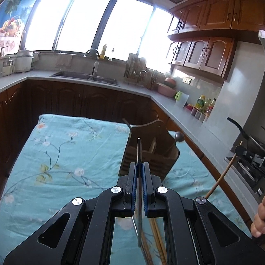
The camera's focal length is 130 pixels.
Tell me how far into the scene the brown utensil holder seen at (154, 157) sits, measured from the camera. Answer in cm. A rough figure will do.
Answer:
33 cm.
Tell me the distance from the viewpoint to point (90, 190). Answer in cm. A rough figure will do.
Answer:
30 cm.
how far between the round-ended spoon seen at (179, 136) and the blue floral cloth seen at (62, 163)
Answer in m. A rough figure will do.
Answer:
0.37 m.
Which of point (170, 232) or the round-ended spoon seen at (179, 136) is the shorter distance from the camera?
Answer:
Point (170, 232).
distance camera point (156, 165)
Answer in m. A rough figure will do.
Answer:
0.34 m.
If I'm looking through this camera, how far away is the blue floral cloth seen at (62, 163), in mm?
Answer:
338 mm.
